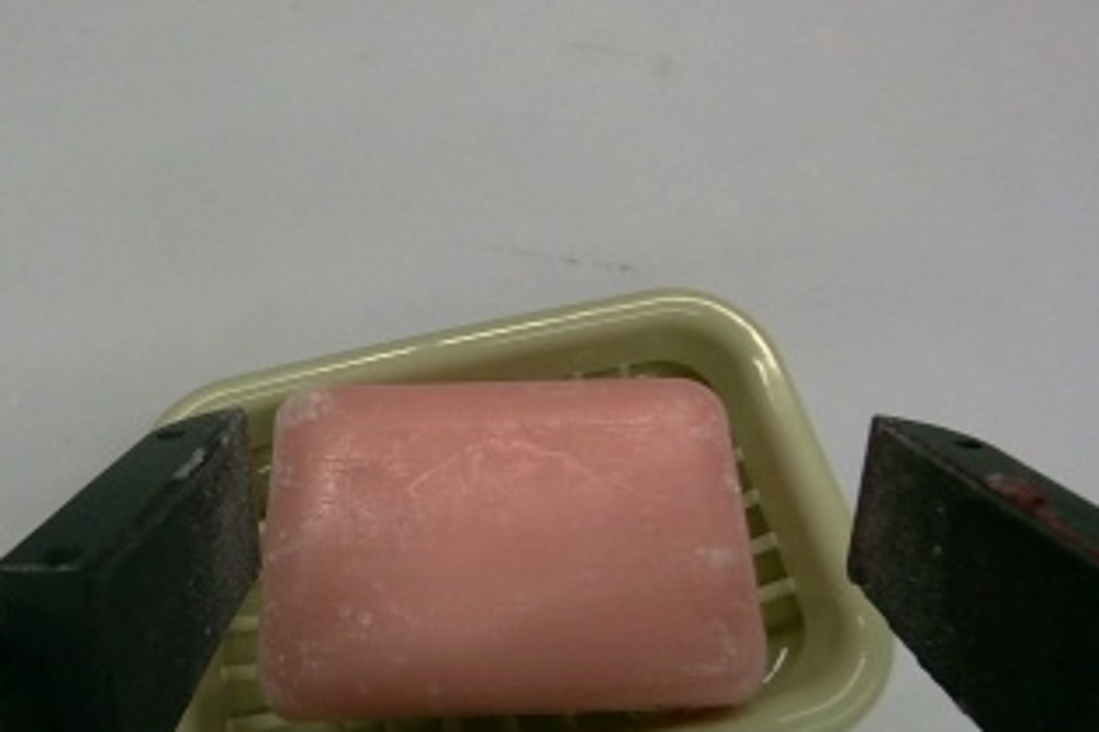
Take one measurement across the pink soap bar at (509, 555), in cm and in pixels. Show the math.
Real size ≈ 5.1 cm
Edge pixels: (505, 382), (514, 711)
Apparent size = √((514 − 505)² + (711 − 382)²) = 329 px
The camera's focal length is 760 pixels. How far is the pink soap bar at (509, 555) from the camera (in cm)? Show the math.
Distance from the camera = focal length × real size / apparent size = 760 × 5.1 / 329 = 11.8 cm
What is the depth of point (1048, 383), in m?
0.178
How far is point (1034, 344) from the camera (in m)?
0.182
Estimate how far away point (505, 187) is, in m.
0.198
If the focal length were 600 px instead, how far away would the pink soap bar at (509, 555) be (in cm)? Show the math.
Distance from the camera = focal length × real size / apparent size = 600 × 5.1 / 329 = 9.3 cm
